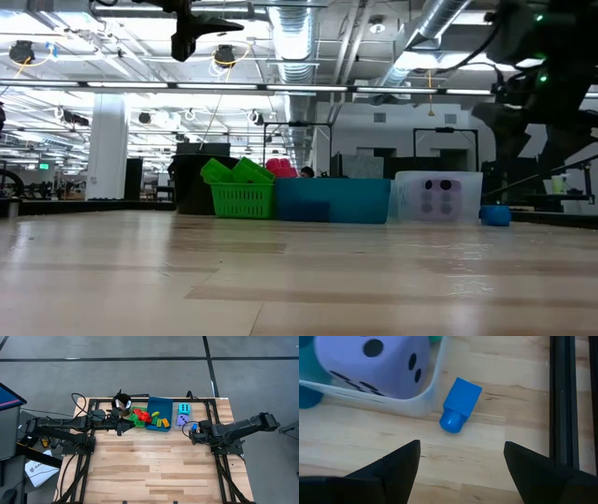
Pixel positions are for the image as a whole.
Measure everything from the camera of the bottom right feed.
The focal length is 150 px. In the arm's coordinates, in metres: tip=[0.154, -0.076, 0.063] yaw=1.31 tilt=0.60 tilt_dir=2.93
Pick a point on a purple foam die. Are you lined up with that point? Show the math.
Purple foam die: at (376, 363)
Going straight down, the gripper lands at: (459, 451)
Gap right in the picture ≈ -0.069 m
Gap up in the picture ≈ 0.064 m
Picture right, in the arm's axes = (cos(yaw), sin(yaw)) = (cos(1.31), sin(1.31)) = (0.258, 0.966)
Picture up, in the arm's axes = (-sin(yaw), cos(yaw)) = (-0.966, 0.258)
Move = gap right * picture right + gap up * picture up = -0.069 * (0.258, 0.966) + 0.064 * (-0.966, 0.258) = (-0.080, -0.050) m
Goal = tip + move = (0.154, -0.076) + (-0.080, -0.050) = (0.074, -0.126) m
Distance to move = sqrt((-0.080)^2 + (-0.050)^2) = 0.094 m
Lined up (within 0.02 m)? 0.094 >= 0.02, so no
